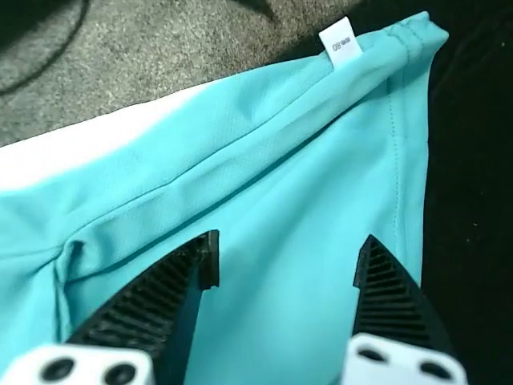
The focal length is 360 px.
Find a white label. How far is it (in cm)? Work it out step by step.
Position in the image: (340, 38)
Edge pixels: (332, 25), (348, 59)
Apparent span = sqrt((348 - 332)^2 + (59 - 25)^2) = 38 px
Physical span ≈ 1.6 cm
Depth = focal length * physical span / apparent span = 360 * 1.6 / 38 = 15.2 cm
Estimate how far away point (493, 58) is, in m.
0.165
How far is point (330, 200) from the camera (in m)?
0.156
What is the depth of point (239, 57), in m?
0.158
